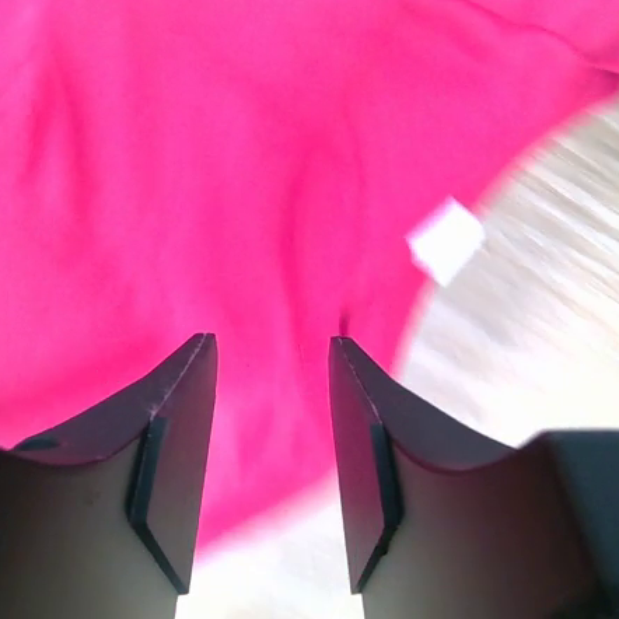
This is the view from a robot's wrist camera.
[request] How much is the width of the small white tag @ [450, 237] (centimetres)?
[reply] Probably around 3.2 cm.
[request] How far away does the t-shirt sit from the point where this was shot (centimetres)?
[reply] Roughly 22.1 cm.
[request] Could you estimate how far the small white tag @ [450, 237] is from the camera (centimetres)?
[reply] Approximately 24.2 cm.
